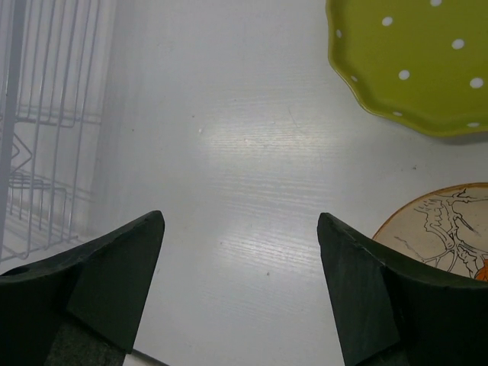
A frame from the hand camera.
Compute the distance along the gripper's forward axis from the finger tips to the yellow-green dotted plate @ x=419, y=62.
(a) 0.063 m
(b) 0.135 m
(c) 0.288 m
b
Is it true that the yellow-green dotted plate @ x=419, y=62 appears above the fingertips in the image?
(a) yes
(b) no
a
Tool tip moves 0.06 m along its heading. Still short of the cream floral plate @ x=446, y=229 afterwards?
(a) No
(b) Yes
a
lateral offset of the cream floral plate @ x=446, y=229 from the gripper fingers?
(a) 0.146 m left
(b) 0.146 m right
b
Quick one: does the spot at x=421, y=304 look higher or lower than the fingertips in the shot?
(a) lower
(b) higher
a
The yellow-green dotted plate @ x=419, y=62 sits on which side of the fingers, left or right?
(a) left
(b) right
b
